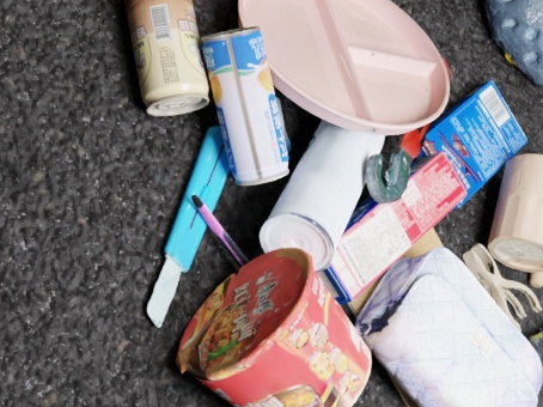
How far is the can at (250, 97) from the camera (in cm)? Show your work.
Edge pixels: (230, 30), (264, 184)
True size across the line of sight ≈ 13.9 cm
Size in pixels = √((264 - 230)² + (184 - 30)²) = 158 px
Focal length ≈ 1100 px
Depth = focal length × true size / size in pixels = 1100 × 13.9 / 158 = 96.8 cm
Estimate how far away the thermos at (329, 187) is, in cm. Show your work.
Edge pixels: (377, 133), (314, 268)
True size across the line of sight ≈ 13.9 cm
Size in pixels = √((377 - 314)² + (268 - 133)²) = 149 px
Depth = focal length × true size / size in pixels = 1100 × 13.9 / 149 = 102.6 cm
